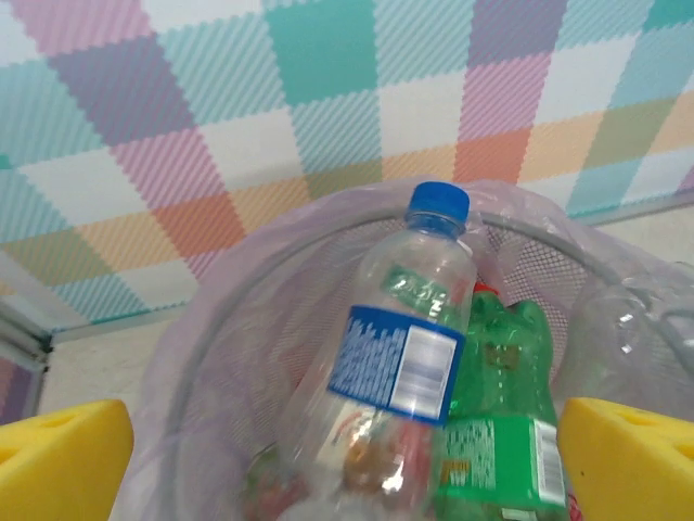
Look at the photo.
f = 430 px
> Reading across the image the way English is read, which one comes earlier, the blue-labelled bottle located at 396,358 or the green bottle located at 504,434?
1: the blue-labelled bottle
2: the green bottle
1: the blue-labelled bottle
> As the camera sees it, on which side, right or left, is the green bottle located at 504,434 free to be touched without a sideways swipe also catching the blue-labelled bottle located at 396,358?
1: right
2: left
1: right
